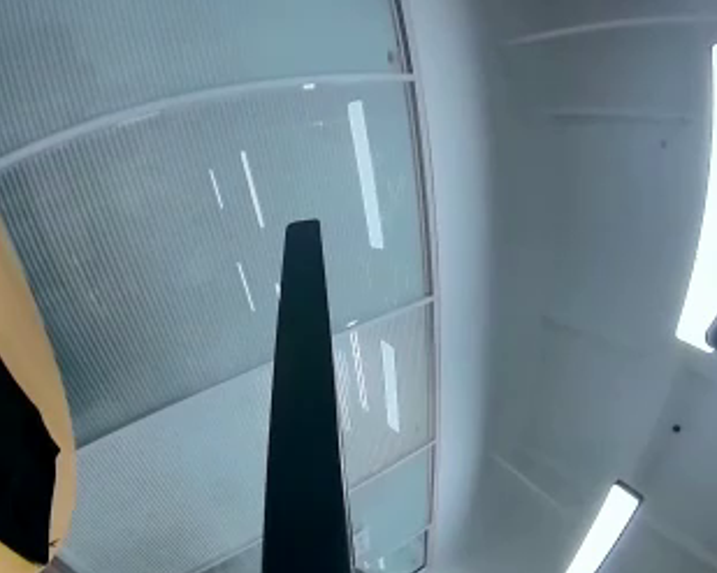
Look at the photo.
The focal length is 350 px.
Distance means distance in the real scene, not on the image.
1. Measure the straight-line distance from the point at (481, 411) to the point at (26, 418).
About 291 centimeters
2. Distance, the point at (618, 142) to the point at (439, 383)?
About 190 centimeters
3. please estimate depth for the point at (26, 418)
About 46 centimeters
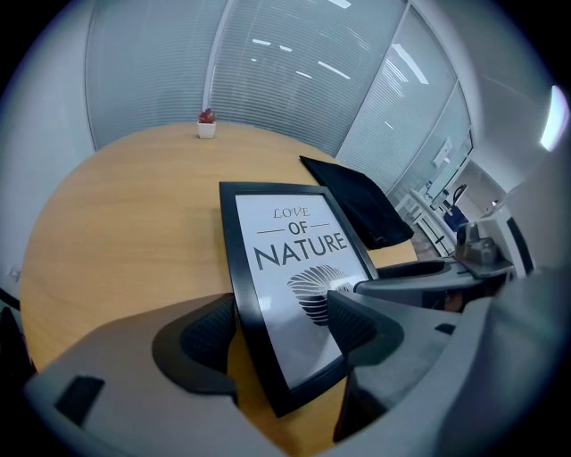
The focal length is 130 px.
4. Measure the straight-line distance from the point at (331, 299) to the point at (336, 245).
About 7 centimeters
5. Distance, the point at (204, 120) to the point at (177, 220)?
About 35 centimeters
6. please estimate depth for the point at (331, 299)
About 8 centimeters
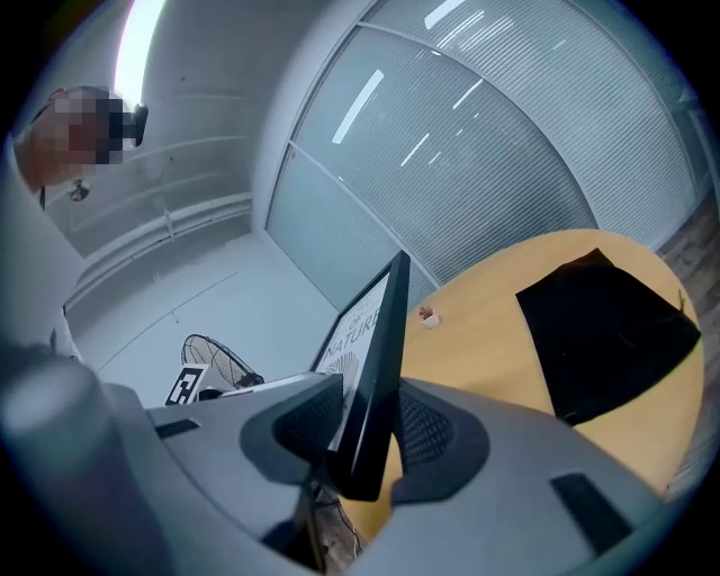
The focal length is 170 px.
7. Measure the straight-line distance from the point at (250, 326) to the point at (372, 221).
About 158 centimeters
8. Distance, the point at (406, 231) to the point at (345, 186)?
About 58 centimeters
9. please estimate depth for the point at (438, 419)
About 6 centimeters
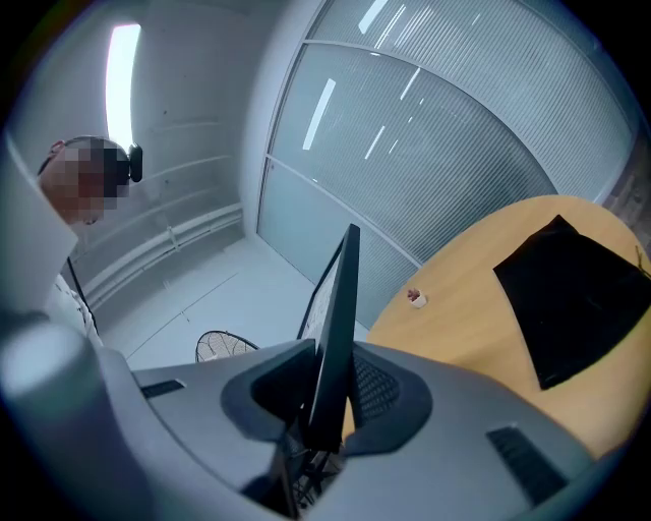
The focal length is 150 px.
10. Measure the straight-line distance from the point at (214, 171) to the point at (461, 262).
About 302 centimeters
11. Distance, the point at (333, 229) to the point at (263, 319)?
About 130 centimeters
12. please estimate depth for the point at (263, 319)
About 171 centimeters
